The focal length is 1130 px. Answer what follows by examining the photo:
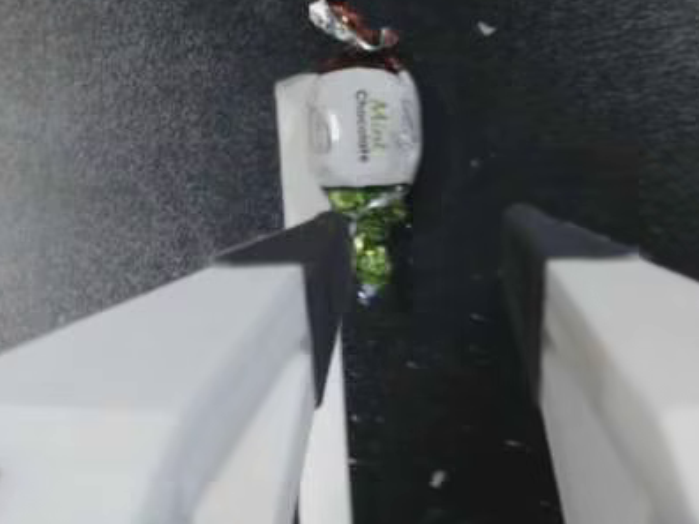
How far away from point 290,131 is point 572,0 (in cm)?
6.1

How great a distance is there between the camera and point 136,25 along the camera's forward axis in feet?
0.737

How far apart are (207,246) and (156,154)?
2.1 centimetres

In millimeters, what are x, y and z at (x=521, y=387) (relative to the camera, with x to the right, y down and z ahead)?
(32, 24, 210)

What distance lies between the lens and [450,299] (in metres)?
0.214

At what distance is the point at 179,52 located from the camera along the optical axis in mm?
223

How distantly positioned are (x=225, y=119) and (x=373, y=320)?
4.9cm

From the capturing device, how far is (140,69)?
0.733 ft

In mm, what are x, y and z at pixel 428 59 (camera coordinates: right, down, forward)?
(15, -40, 219)

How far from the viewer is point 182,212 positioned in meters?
0.220

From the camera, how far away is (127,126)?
22.3 cm

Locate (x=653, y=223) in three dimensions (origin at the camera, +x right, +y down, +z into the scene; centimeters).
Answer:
(5.8, -0.7, 21.3)

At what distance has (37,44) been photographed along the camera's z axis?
0.227m

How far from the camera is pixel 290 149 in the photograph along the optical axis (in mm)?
219

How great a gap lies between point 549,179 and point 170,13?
8.2cm

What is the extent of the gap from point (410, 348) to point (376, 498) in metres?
0.029

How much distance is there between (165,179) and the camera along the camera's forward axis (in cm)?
22.1

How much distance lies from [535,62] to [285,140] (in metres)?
0.051
